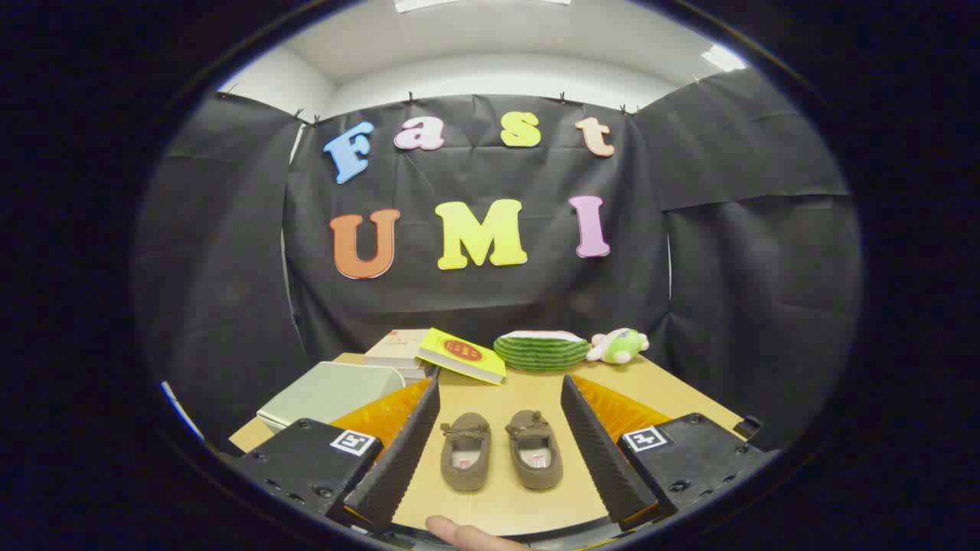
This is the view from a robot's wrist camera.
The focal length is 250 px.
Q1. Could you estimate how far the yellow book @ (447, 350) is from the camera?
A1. Around 71.3 centimeters

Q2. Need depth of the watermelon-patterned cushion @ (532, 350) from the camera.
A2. Around 73.6 centimeters

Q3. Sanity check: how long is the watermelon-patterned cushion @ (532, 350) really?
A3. Around 30.3 centimeters

